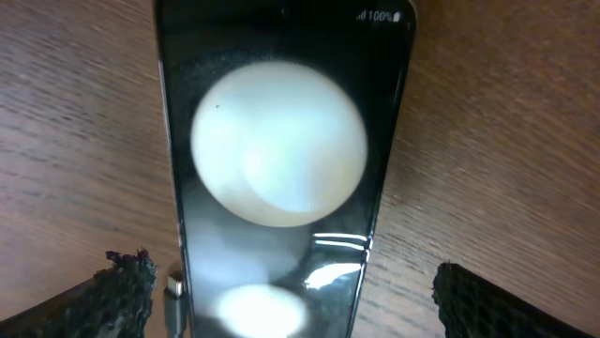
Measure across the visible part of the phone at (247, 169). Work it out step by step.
Physical size ≈ 7.5 cm
Endpoints: (172, 169), (384, 169)
Apparent size = 384 - 172 = 212 px
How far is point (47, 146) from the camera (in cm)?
10.9
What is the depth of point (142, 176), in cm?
11.2
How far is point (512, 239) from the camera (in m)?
0.119
